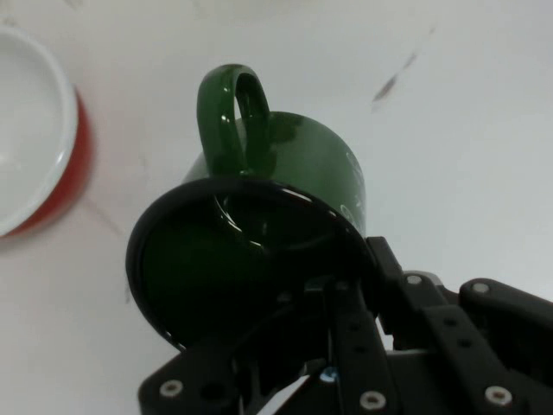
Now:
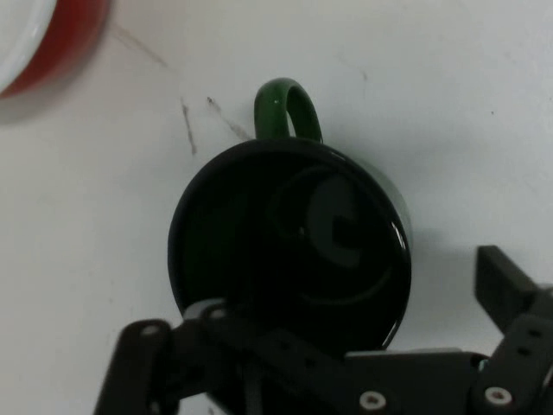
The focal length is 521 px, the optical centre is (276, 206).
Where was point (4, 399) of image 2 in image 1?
out of view
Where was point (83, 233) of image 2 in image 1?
[12, 359]
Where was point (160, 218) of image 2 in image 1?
[84, 356]
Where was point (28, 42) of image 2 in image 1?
[26, 211]
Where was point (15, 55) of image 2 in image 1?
[13, 218]
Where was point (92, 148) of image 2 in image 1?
[41, 288]
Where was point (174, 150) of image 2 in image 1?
[110, 301]
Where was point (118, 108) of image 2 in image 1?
[73, 260]
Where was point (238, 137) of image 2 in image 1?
hidden
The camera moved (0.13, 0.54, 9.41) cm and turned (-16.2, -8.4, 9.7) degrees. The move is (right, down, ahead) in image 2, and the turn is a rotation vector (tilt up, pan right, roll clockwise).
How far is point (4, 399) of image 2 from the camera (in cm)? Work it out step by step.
In image 1: out of view, so can't triangulate
Depth by eye ≈ 36.0 cm
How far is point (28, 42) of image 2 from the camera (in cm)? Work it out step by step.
In image 1: (26, 211)
Lens distortion: small
With the camera's turn undone = (26, 211) rotated by (16.2, 8.4, -9.7) degrees = (101, 100)
Parallax in x = 101 − 28 = 73 px
Pixels from centre = 101 − 276 = -175 px
Depth = (focal length × move right − pixels from centre × move ahead) / parallax = (521 × 0.13 − (-175) × 9.41) / 73 = (67.73 − (-1646.75)) / 73 = 1714.48 / 73 = 23.5 cm
